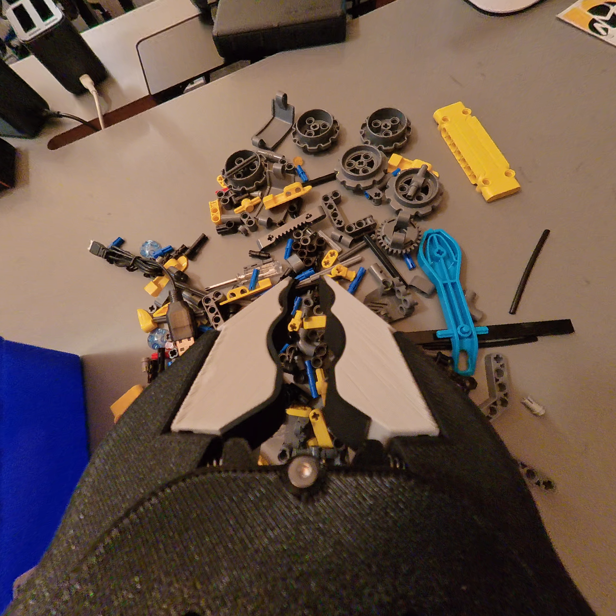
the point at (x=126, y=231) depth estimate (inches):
9
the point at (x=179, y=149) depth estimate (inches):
10
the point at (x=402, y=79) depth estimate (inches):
9
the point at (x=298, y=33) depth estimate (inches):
10
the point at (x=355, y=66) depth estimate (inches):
9
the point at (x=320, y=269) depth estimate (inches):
7
